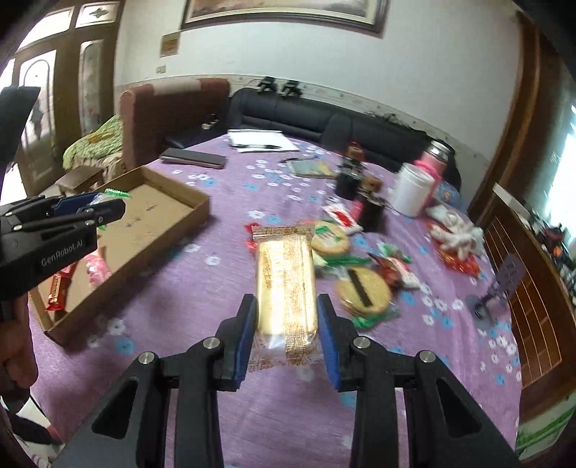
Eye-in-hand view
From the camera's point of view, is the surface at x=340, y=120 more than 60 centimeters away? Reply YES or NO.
YES

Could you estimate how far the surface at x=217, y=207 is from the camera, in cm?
36.3 centimeters

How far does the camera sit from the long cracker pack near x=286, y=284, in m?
0.128 meters

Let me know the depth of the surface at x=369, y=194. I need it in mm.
368 millimeters

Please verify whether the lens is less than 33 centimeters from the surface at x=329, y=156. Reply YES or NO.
NO

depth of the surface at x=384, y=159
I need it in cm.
131.7 centimeters

